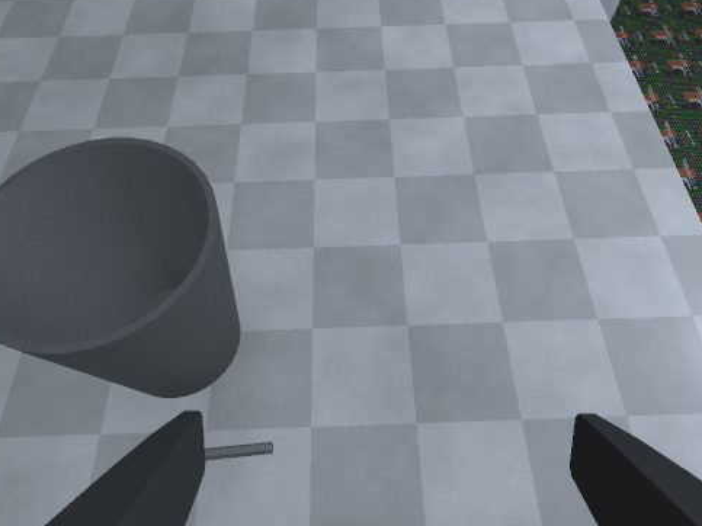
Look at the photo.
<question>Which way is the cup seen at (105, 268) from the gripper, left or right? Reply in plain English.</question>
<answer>In this image, the cup seen at (105, 268) sits on the gripper's left.</answer>
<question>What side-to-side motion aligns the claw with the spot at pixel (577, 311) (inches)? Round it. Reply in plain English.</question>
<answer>The side offset from the fingertips to the spot at pixel (577, 311) works out to 4 inches right.</answer>
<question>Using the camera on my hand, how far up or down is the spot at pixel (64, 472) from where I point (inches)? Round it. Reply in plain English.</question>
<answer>Seen from the wrist camera, the spot at pixel (64, 472) sits off the gripper axis vertically, at 3 inches down.</answer>
